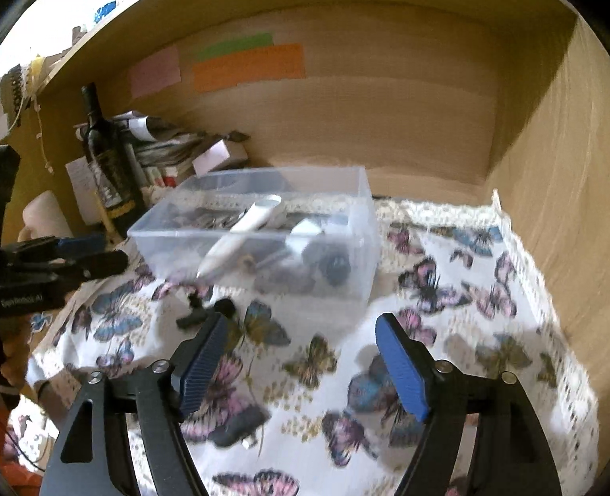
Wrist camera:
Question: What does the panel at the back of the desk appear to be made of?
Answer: The back panel appears to be made of wood.

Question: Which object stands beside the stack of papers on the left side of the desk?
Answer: A dark bottle stands next to the stack of papers.

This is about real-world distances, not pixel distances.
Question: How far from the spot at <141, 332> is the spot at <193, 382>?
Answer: 19.1 centimetres.

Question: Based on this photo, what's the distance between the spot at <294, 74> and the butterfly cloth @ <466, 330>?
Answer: 40.9 centimetres.

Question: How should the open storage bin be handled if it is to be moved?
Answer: The bin should be gripped securely and kept level so that the items inside do not spill out of its open top.

